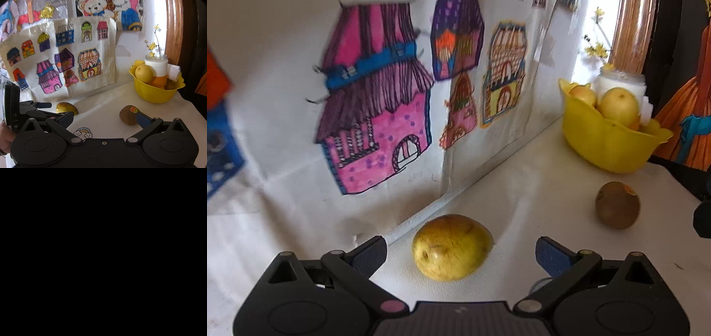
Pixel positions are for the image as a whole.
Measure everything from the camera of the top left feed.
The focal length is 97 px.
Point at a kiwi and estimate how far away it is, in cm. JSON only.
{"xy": [127, 116], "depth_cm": 25.1}
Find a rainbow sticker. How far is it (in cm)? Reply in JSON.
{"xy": [83, 133], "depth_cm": 25.7}
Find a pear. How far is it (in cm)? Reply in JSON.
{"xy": [66, 108], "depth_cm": 28.0}
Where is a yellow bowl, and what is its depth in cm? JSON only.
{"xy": [155, 93], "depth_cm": 26.5}
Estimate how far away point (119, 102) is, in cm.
34.3
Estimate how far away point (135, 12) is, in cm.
26.1
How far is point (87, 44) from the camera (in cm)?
26.8
